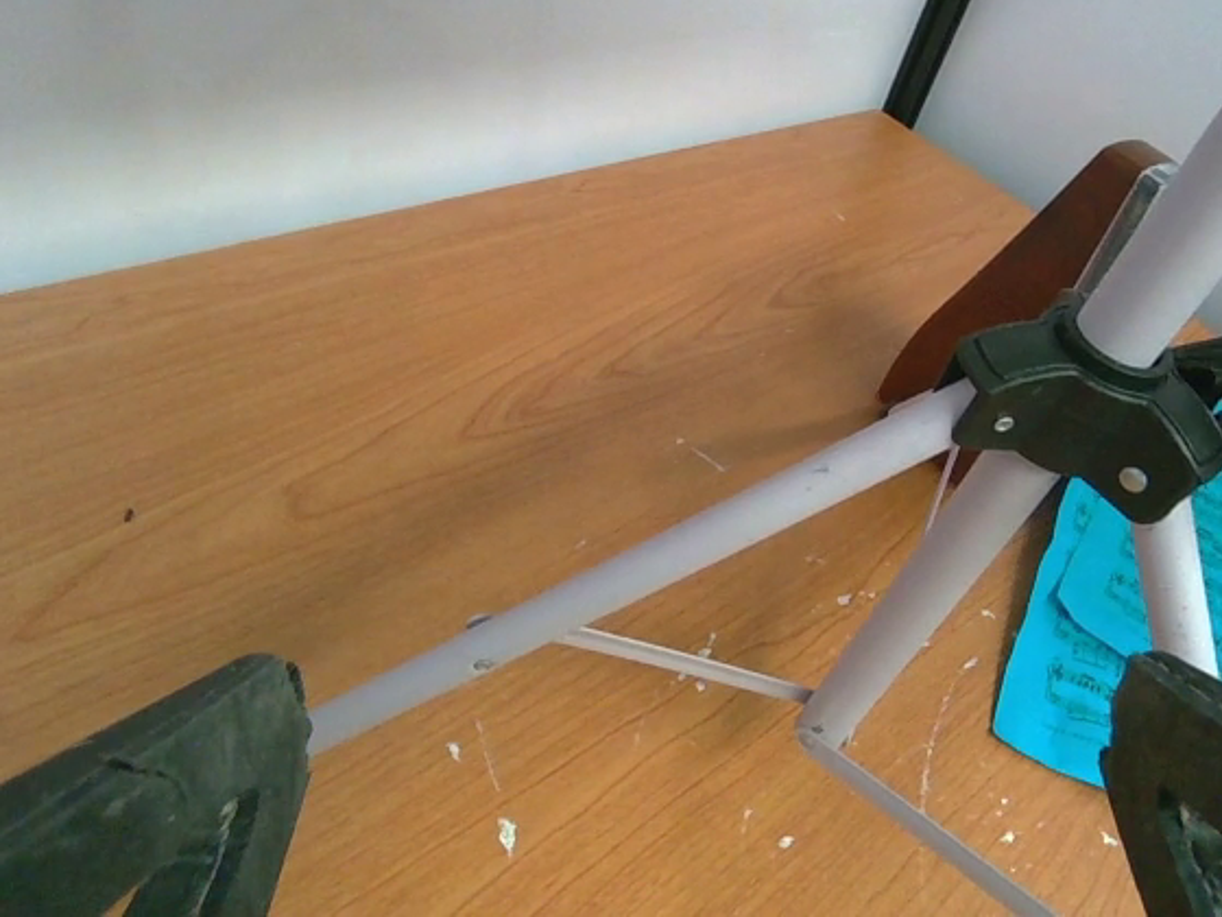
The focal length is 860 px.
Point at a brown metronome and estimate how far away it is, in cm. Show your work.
Pixel: (1026, 284)
Edges: (894, 405), (1157, 150)
Span in pixels = sqrt((1157 - 894)^2 + (405 - 150)^2) = 366 px
Actual span: about 20.4 cm
Distance = focal length * actual span / span in pixels = 860 * 20.4 / 366 = 47.9 cm
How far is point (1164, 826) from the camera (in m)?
0.082
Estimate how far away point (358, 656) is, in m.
0.351
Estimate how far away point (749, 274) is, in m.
0.613
